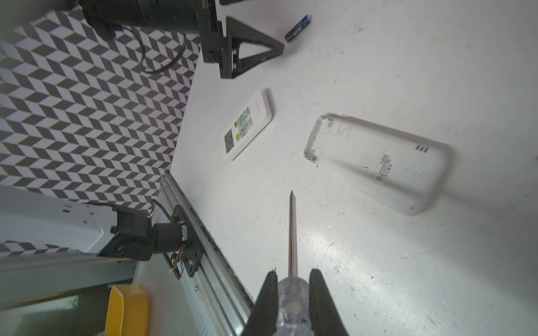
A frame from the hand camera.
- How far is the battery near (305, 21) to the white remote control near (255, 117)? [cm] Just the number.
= 14.1
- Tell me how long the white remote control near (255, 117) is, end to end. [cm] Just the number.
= 12.3
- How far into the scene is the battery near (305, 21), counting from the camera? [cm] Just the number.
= 26.0
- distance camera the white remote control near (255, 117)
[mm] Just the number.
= 295
